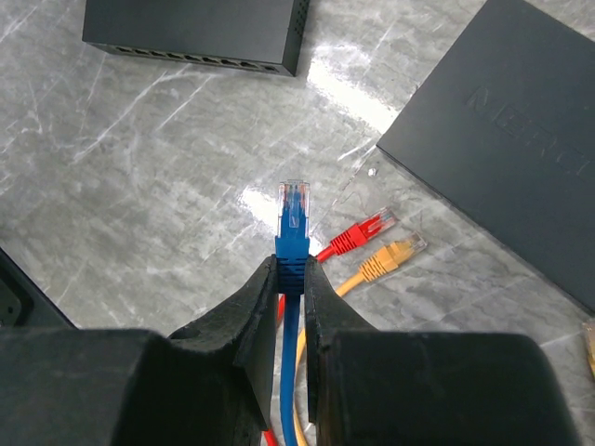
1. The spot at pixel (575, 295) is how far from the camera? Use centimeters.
18.2 centimeters
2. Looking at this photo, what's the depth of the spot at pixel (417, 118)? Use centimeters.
19.8 centimeters
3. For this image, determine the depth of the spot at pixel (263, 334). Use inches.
3.6 inches
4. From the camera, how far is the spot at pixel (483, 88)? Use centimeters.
18.7 centimeters
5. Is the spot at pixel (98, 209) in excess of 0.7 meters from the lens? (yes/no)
no
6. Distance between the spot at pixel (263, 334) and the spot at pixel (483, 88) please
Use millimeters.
170 millimeters
